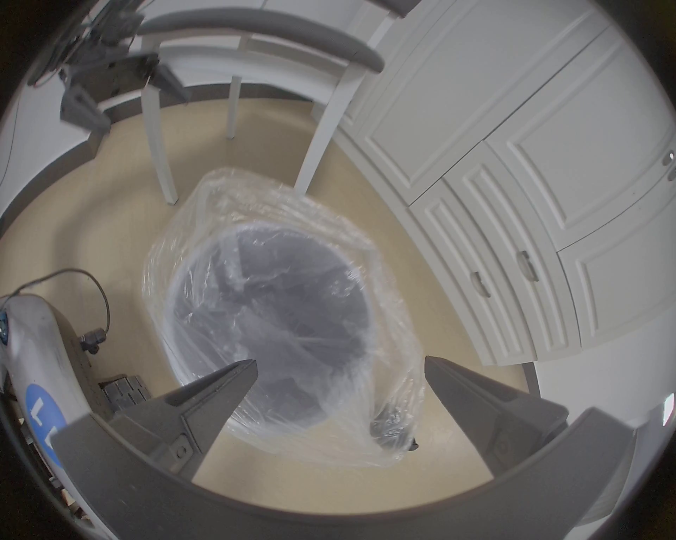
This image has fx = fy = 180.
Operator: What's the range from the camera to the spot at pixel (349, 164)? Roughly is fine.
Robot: 774 millimeters.
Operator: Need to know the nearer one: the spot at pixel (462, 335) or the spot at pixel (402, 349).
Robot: The spot at pixel (402, 349).
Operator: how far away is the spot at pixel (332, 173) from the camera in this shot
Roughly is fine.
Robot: 693 millimeters.
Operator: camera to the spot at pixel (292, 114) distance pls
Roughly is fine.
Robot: 776 millimeters.
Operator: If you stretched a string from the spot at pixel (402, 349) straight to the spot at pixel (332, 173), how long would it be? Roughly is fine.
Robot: 695 millimeters.
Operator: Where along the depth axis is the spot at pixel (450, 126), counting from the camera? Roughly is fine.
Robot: 426 millimeters.
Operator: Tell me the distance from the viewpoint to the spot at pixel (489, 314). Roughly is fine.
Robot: 563 millimeters.
